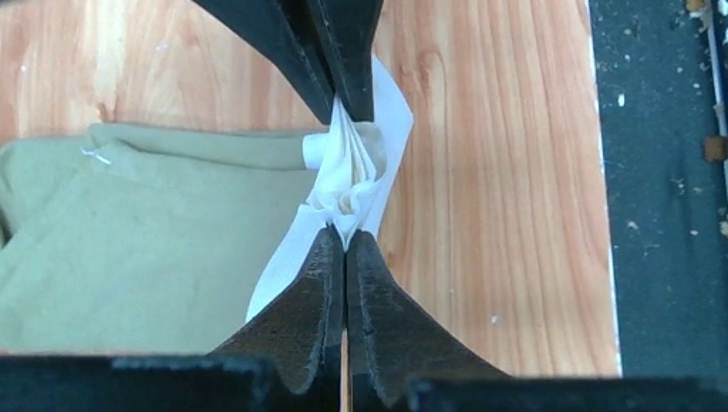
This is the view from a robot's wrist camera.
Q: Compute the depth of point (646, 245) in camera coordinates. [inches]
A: 8.4in
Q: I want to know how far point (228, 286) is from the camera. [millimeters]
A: 244mm
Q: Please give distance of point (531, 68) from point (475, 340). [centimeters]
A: 9.5cm
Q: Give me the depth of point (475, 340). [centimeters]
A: 21.1cm
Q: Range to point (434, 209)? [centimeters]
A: 21.9cm
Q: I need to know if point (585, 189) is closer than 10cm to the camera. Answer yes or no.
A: no
